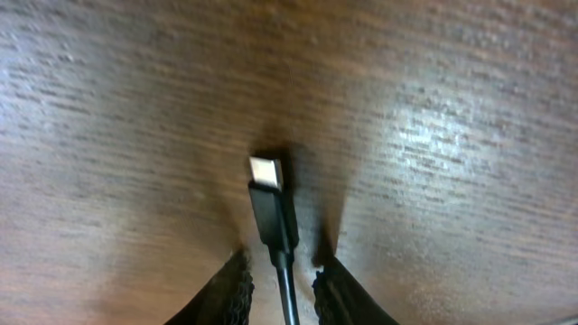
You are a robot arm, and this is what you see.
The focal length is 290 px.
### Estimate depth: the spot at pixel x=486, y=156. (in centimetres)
6.8 centimetres.

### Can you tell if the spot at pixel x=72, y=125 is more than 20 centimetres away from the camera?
Nope.

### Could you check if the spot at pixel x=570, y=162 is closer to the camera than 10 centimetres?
Yep.

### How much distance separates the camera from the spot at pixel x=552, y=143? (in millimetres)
65 millimetres.

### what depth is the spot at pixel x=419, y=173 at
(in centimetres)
7.2 centimetres.

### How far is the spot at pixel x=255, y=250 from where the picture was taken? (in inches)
3.6 inches.

